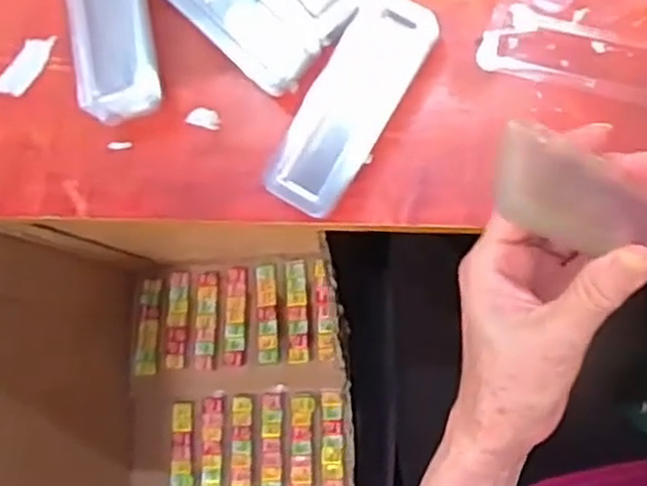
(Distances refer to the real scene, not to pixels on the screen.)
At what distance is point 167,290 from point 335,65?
594 mm

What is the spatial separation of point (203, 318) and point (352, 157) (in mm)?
552

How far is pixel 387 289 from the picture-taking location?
74.3 centimetres

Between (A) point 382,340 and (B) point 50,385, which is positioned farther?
(B) point 50,385

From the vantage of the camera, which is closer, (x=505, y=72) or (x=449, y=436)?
(x=449, y=436)

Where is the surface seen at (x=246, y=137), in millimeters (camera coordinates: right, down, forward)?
(-48, -68, 529)

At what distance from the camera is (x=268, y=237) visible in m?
1.04

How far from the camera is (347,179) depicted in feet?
1.56

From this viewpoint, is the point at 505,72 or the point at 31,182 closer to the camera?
the point at 505,72

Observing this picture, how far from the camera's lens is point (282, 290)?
0.94 metres

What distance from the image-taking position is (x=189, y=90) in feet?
1.78

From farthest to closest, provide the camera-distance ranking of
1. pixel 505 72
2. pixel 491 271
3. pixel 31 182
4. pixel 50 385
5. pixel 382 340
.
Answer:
pixel 50 385 > pixel 382 340 > pixel 31 182 > pixel 505 72 > pixel 491 271

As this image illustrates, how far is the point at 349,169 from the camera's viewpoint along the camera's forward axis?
1.563 feet

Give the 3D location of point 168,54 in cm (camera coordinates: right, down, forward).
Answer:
(-9.9, -12.3, 55.0)

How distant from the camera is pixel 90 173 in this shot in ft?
1.81

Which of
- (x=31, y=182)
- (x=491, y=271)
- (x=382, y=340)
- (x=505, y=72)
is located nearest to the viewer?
(x=491, y=271)

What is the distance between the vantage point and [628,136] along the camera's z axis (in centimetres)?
42.8

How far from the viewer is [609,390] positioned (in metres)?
0.99

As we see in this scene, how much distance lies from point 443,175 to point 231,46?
0.531ft

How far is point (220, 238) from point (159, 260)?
0.261ft

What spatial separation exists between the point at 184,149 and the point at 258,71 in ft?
0.25

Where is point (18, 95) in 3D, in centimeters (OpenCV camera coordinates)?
(-21.1, -10.0, 59.9)

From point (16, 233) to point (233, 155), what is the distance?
389 mm
